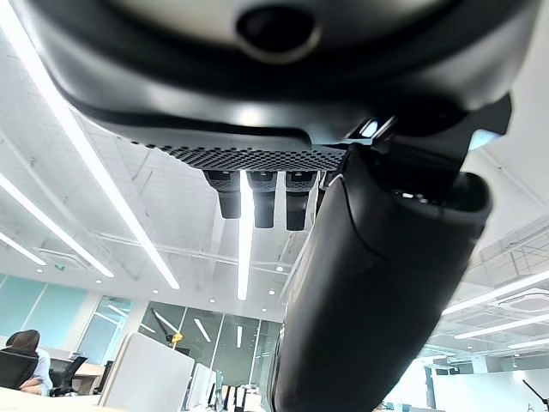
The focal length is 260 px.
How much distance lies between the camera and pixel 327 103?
0.054 m

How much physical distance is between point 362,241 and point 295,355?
0.143ft

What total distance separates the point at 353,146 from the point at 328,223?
0.067ft

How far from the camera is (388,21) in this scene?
4.4 centimetres

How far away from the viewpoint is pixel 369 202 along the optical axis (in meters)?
0.058

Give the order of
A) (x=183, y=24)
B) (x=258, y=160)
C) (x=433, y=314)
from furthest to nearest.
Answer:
(x=258, y=160) > (x=433, y=314) > (x=183, y=24)

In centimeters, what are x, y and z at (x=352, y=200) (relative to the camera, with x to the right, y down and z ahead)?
(1.6, -0.4, 6.2)

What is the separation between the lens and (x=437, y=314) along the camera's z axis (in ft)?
0.216

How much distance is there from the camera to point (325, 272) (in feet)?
0.227

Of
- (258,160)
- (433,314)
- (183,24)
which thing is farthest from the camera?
(258,160)

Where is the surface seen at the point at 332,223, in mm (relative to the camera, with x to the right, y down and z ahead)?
(12, 2, 67)

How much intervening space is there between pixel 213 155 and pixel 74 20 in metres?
0.043

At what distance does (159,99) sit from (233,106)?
0.015 metres

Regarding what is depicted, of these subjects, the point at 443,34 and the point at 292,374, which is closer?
the point at 443,34

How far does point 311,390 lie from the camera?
78mm

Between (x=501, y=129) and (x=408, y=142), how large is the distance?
25 millimetres

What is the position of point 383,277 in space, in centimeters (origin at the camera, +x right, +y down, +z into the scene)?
(2.3, 1.4, 6.1)

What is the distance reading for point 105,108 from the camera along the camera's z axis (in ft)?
0.181

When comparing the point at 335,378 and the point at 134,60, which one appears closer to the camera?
the point at 134,60

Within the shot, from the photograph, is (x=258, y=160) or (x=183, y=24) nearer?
(x=183, y=24)

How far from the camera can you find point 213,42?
0.150ft

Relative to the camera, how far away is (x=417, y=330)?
65 mm
